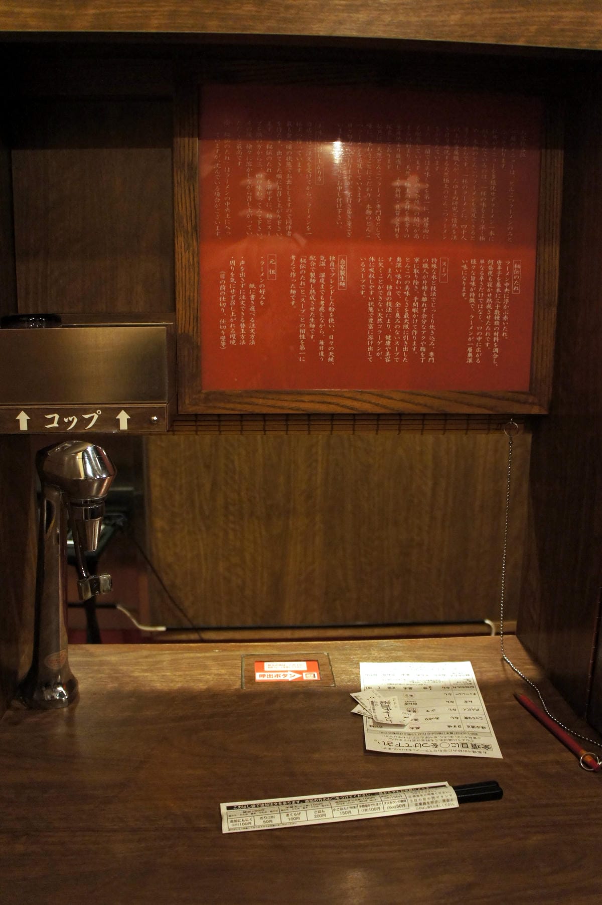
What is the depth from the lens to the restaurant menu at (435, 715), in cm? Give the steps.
Edges: (360, 663), (501, 757)
Actual span parallel to the image plane ≈ 17.5 cm
Span in the image = √((501 - 360)² + (757 - 663)²) = 169 px
Focal length ≈ 680 px
Distance from the camera = focal length · actual span / span in the image = 680 · 17.5 / 169 = 70.4 cm
